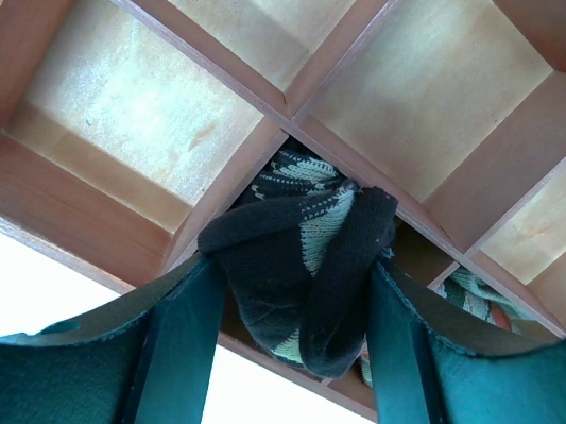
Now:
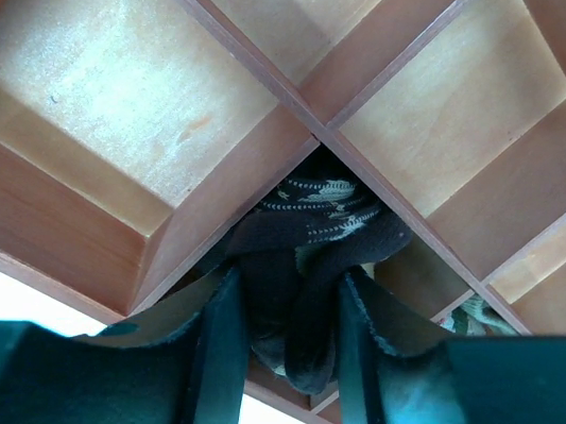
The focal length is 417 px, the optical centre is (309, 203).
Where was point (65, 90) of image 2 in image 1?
[96, 115]
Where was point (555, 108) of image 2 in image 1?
[537, 88]
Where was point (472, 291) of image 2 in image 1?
[456, 264]
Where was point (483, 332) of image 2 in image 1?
[486, 307]
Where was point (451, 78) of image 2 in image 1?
[426, 69]
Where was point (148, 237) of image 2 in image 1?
[173, 233]
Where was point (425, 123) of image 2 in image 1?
[407, 114]
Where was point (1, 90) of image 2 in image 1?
[49, 119]
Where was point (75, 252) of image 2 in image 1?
[109, 244]
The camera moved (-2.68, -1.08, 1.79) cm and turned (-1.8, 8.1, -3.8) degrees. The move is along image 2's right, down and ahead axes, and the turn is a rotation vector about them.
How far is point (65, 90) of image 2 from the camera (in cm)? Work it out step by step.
In image 1: (96, 115)
Lens distortion: small
With the camera's turn undone = (96, 115) rotated by (1.8, -8.1, 3.8) degrees = (21, 75)
Disparity in x = 21 − 65 = -44 px
Pixels from centre = 21 − 309 = -288 px
Depth = (focal length × move right − pixels from centre × move ahead) ÷ disparity = (417 × (-2.68) − (-288) × 1.79) ÷ (-44) = (-1117.56 − (-515.52)) ÷ (-44) = -602.04 ÷ (-44) = 13.7 cm
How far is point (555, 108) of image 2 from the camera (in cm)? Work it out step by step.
In image 1: (537, 88)
Lens distortion: small
With the camera's turn undone = (537, 88) rotated by (1.8, -8.1, 3.8) degrees = (474, 94)
Disparity in x = 474 − 555 = -81 px
Pixels from centre = 474 − 309 = 165 px
Depth = (focal length × move right − pixels from centre × move ahead) ÷ disparity = (417 × (-2.68) − 165 × 1.79) ÷ (-81) = (-1117.56 − 295.35) ÷ (-81) = -1412.91 ÷ (-81) = 17.4 cm
